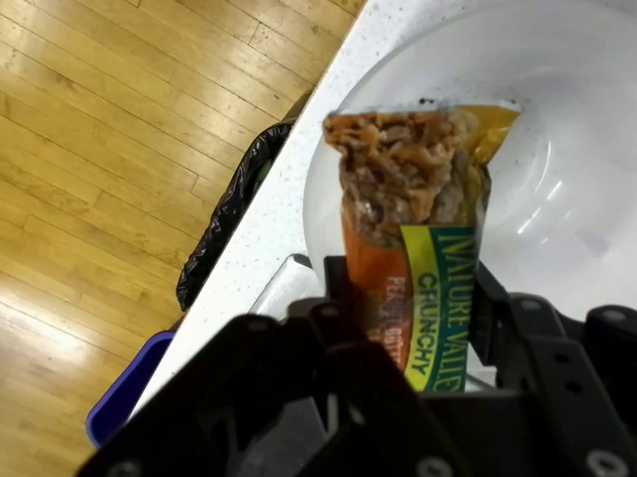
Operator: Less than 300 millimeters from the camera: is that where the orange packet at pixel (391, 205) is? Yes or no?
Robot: yes
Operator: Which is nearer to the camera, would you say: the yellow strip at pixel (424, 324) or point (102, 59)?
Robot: the yellow strip at pixel (424, 324)
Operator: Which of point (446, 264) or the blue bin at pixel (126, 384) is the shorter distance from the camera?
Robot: point (446, 264)
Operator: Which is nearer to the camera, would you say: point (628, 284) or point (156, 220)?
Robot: point (628, 284)
